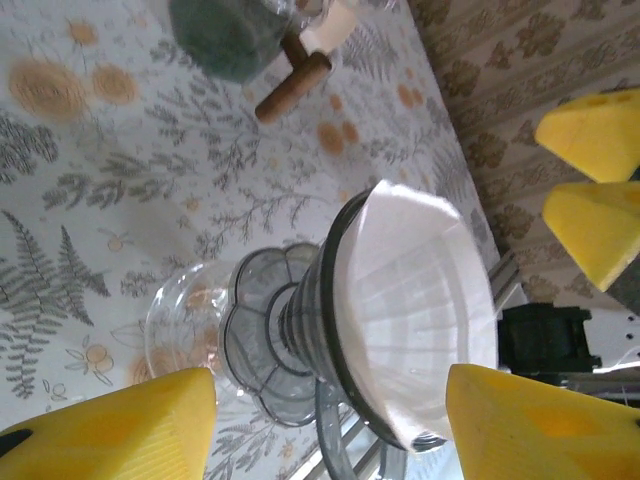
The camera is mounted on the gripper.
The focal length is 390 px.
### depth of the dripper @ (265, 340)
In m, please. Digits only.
0.191

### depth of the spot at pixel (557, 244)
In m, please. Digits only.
0.681

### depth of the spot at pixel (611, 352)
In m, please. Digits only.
0.375

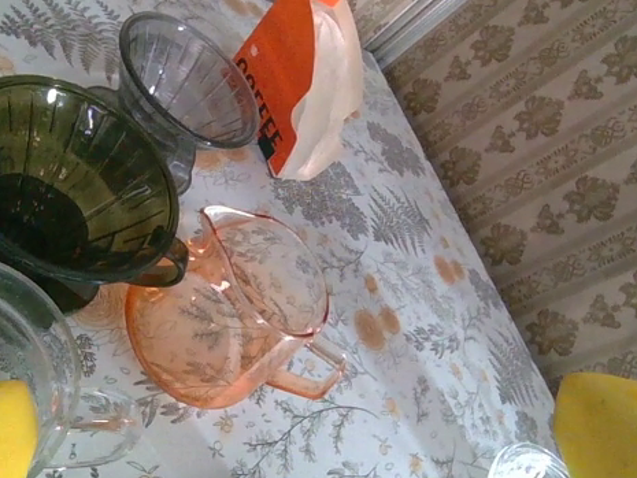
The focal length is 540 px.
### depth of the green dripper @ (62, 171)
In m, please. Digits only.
0.271

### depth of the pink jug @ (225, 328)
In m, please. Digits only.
0.362

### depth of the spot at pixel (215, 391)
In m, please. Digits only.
0.324

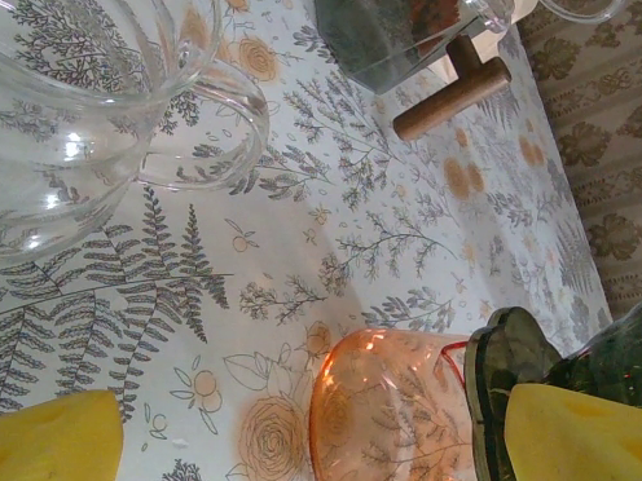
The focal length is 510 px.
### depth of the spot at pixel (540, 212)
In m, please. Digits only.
0.577

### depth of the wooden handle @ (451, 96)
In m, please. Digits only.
0.326

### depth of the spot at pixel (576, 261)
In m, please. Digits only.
0.627

